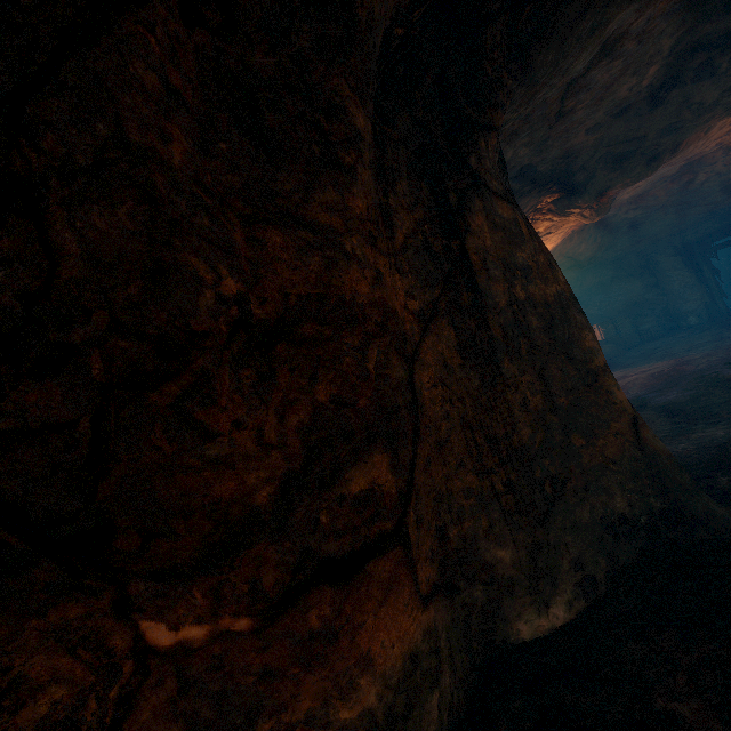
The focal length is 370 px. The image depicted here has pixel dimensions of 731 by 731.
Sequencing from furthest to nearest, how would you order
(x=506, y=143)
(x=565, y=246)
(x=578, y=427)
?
(x=565, y=246)
(x=506, y=143)
(x=578, y=427)

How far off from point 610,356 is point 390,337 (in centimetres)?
2051

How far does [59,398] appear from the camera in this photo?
1015mm

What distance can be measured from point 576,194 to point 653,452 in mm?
7402

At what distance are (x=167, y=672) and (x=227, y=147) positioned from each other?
1961mm

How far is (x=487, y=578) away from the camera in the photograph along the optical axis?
2.51 meters

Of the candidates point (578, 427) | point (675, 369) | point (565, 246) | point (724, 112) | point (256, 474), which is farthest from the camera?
point (565, 246)

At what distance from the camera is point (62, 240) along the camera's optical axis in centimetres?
101

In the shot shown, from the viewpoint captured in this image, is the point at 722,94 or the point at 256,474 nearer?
the point at 256,474

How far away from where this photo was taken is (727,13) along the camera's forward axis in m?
4.88

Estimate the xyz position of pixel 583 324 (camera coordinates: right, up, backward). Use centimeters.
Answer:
(220, 41, -370)

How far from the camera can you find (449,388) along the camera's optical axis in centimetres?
251

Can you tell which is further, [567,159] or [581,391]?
[567,159]

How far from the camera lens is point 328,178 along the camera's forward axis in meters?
1.76

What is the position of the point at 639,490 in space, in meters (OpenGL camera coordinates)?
(2.30, -1.05, -3.07)

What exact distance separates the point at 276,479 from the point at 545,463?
8.07ft

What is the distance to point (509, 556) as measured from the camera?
2.57m

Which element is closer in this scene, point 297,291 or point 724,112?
point 297,291

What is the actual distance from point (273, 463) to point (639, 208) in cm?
1646

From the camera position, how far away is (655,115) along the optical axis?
6.60 metres

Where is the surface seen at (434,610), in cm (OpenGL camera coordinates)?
(40, -140, -210)

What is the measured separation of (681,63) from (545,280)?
5.23 meters

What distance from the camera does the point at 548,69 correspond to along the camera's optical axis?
3535 mm
